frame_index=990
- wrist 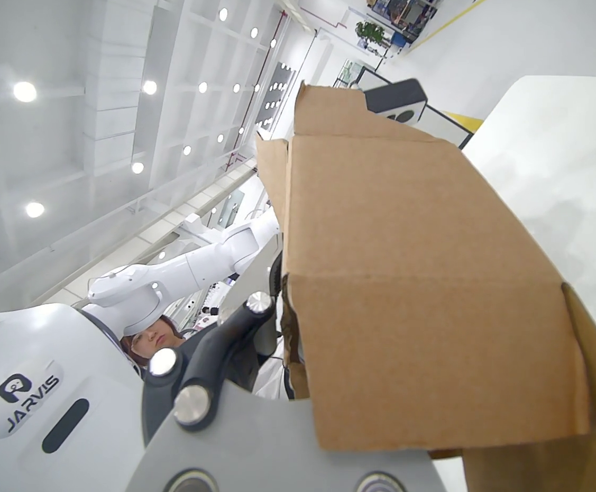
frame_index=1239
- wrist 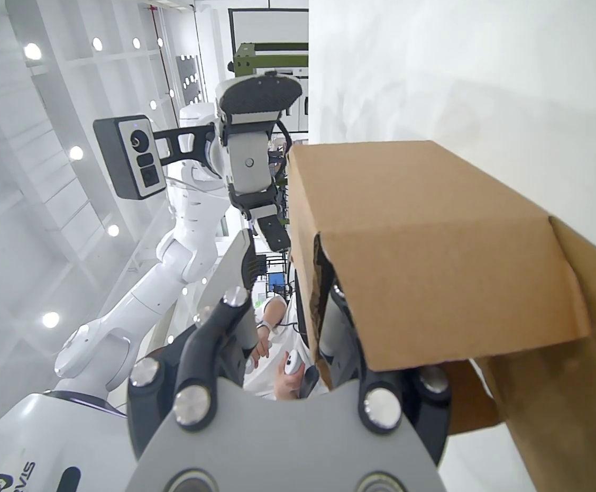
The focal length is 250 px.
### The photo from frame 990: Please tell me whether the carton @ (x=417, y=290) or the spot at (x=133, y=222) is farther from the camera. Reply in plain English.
My answer is the spot at (x=133, y=222).

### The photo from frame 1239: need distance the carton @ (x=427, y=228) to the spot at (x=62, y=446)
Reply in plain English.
Just about 53 cm.

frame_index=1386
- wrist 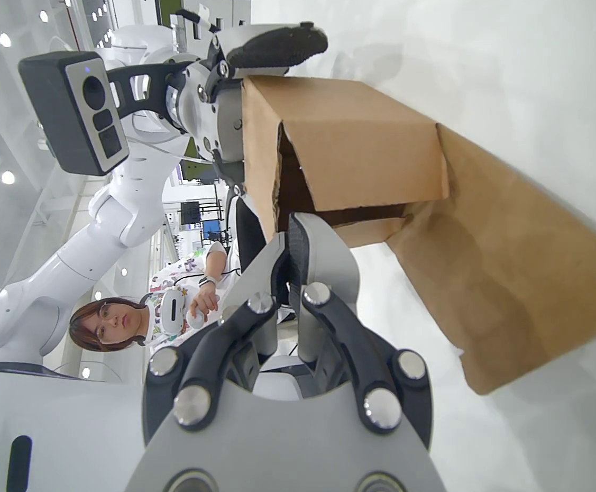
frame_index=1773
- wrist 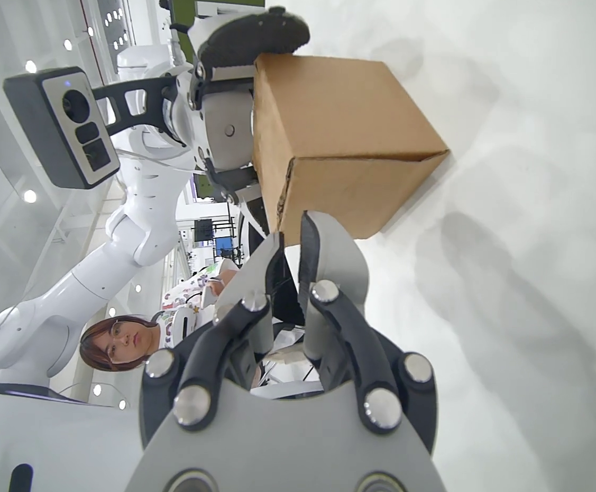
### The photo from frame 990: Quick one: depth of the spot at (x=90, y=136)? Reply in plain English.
Somewhere near 361 cm.

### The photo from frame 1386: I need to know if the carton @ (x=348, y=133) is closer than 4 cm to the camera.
no

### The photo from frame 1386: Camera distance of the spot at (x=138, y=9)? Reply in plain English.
The camera is 373 cm from the spot at (x=138, y=9).

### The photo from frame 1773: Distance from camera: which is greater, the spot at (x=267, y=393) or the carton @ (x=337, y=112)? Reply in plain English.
Farther: the spot at (x=267, y=393)

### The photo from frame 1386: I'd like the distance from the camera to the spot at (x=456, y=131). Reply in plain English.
Depth: 10 cm.

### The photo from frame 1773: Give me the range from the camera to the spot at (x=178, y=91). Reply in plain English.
18 cm or so.

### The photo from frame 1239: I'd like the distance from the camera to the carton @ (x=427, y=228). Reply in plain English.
It's 7 cm away.

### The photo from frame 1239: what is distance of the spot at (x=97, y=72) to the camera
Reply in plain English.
Its depth is about 387 cm.

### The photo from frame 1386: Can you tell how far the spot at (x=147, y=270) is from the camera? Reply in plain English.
That's 467 cm.

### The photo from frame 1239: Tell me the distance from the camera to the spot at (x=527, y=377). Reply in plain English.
Estimated at 9 cm.

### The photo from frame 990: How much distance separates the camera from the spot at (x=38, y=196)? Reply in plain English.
I'd estimate 328 cm.

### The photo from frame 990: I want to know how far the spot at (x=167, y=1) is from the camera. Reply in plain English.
340 cm or so.

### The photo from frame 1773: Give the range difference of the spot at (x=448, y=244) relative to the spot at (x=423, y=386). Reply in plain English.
It's 6 cm farther away.

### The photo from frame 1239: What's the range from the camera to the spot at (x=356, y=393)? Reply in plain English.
Around 6 cm.

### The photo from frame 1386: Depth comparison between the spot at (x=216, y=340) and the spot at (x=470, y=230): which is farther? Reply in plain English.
Farther: the spot at (x=470, y=230)

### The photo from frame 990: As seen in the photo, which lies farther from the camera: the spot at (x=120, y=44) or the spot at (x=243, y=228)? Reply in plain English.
The spot at (x=120, y=44) is more distant.

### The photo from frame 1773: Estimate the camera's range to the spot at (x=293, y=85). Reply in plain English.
It's about 12 cm away.

